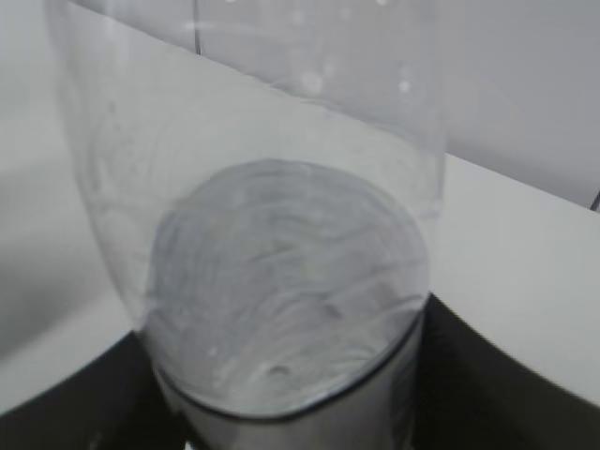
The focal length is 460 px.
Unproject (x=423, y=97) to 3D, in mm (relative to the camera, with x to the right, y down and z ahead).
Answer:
(96, -88, 367)

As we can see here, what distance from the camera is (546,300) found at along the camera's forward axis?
260mm

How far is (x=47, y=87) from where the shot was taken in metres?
0.424

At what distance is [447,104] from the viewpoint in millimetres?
369

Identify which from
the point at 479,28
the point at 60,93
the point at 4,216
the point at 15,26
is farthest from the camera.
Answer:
the point at 15,26

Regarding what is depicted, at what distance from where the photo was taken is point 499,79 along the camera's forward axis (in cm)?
33.7

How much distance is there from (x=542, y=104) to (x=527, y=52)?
38 millimetres

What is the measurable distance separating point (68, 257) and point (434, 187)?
0.241 metres

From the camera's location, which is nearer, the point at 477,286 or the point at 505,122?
the point at 477,286

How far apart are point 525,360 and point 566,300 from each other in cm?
5.6

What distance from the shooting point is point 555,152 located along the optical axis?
0.337 meters

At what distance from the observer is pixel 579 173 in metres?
0.334

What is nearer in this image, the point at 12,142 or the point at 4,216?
the point at 4,216

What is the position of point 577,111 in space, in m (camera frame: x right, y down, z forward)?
(0.188, -0.066, 0.315)

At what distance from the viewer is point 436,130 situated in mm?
372

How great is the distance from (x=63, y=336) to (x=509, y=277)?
9.49 inches

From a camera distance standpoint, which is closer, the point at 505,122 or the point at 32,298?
the point at 32,298

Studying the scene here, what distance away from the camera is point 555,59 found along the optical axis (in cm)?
30.9

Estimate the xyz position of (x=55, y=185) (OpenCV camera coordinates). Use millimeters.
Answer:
(-165, -15, 311)

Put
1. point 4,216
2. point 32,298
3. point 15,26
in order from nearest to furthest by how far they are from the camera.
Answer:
point 32,298 < point 4,216 < point 15,26

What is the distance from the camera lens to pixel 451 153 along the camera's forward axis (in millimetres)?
387

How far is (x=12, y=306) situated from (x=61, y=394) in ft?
0.637

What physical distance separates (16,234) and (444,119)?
31.4cm
